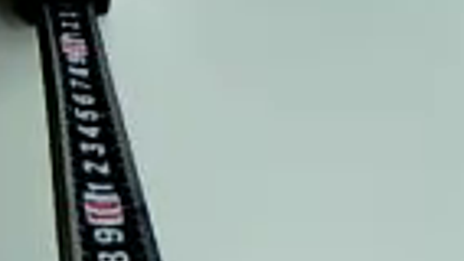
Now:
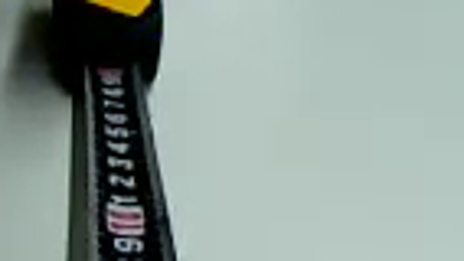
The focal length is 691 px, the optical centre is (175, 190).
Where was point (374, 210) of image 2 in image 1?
[327, 91]
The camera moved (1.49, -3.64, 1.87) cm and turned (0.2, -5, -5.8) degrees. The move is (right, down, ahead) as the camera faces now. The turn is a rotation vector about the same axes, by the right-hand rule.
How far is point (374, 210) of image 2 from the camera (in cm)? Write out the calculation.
Match in image 1: (327, 91)
Lens distortion: too large to triangulate
Depth by eye ≈ 23.2 cm
